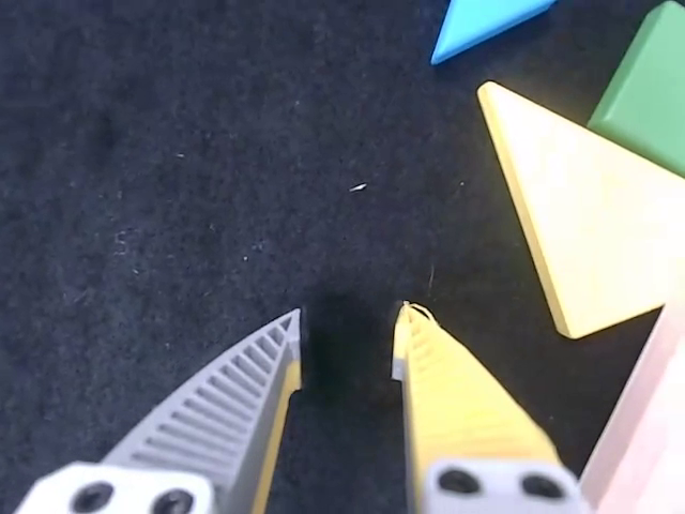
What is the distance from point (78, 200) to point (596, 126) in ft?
0.443

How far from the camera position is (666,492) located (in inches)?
4.95

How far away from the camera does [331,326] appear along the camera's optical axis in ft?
0.432

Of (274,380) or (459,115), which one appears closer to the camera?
(274,380)

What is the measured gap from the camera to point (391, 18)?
12.7 centimetres

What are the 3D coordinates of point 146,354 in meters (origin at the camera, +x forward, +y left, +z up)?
(0.132, 0.050, -0.028)

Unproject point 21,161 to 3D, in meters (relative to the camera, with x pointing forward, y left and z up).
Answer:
(0.130, 0.082, 0.024)

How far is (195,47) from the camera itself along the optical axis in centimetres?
12.8

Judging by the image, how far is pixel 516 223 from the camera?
13.0cm

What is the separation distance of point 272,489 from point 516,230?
0.316 ft

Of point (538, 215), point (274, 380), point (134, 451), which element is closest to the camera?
point (134, 451)

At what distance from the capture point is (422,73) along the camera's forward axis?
0.128m

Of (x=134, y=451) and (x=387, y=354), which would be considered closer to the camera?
(x=134, y=451)

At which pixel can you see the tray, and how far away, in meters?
(655, 427), 0.122 meters

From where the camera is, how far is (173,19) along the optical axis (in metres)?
0.128

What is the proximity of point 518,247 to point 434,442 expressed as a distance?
6.6 cm

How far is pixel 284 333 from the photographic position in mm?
115

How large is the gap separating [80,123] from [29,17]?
3.1 centimetres
